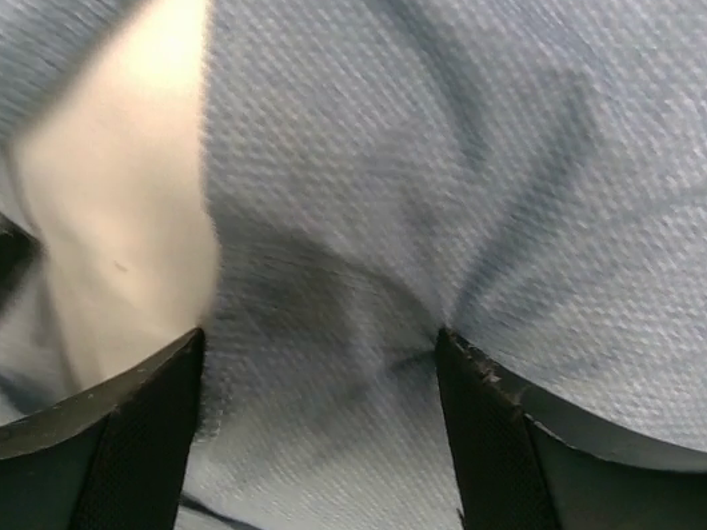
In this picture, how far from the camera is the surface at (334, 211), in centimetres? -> 12.0
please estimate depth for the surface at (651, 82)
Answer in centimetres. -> 11.9
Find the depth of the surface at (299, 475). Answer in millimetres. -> 151
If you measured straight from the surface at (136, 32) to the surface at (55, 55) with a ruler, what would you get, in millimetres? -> 19
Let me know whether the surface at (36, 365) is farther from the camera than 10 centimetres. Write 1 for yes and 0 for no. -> 1
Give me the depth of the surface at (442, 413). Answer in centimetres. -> 15.0
